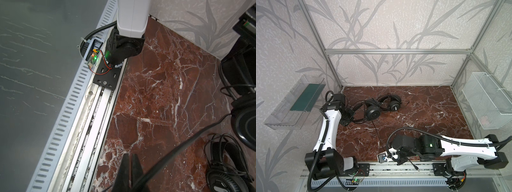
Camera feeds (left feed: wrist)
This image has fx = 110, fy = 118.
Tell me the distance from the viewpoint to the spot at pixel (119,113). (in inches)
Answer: ~13.3 in.
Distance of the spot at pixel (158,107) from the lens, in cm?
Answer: ~38.5 cm.
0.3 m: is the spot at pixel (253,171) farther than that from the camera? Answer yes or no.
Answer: Yes.
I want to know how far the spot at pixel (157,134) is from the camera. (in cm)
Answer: ~36.5 cm.
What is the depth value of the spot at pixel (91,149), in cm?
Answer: ~29.4 cm.
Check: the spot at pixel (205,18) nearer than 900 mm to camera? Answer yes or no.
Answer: Yes.
